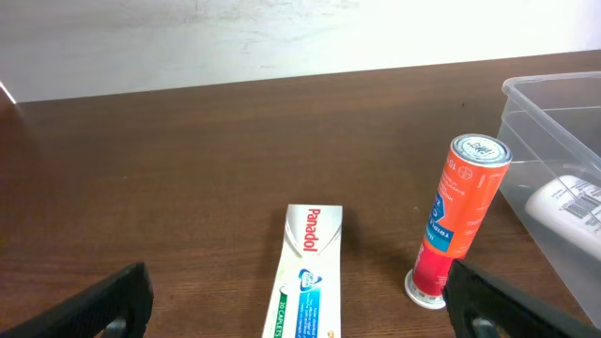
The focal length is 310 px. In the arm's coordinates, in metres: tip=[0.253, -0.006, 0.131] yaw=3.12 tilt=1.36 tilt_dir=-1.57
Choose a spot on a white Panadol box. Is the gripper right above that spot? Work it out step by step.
White Panadol box: at (303, 311)
Where the gripper would land: below the image
Offset right in the image ≈ -0.007 m
Offset up in the image ≈ 0.047 m
Image right, in the arm's axes = (cos(yaw), sin(yaw)) = (cos(3.12), sin(3.12)) = (-1.000, 0.022)
Image up, in the arm's axes = (-sin(yaw), cos(yaw)) = (-0.022, -1.000)
Move = offset right × image right + offset up × image up = -0.007 × (-1.000, 0.022) + 0.047 × (-0.022, -1.000) = (0.006, -0.047) m
Goal = tip + move = (0.253, -0.006) + (0.006, -0.047) = (0.259, -0.053) m
Distance to move = √(0.006² + (-0.047)²) = 0.047 m
Lined up (within 0.02 m)? 0.047 ≥ 0.02, so no
